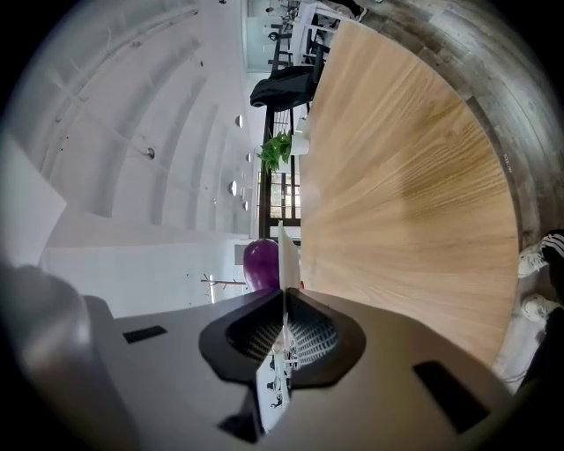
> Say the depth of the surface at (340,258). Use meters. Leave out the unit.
0.33
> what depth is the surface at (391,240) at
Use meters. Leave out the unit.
0.17
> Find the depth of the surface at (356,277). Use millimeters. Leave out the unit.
258
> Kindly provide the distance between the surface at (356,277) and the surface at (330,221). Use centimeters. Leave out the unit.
19
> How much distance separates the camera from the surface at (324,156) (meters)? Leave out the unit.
0.43
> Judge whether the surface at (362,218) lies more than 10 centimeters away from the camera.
Yep
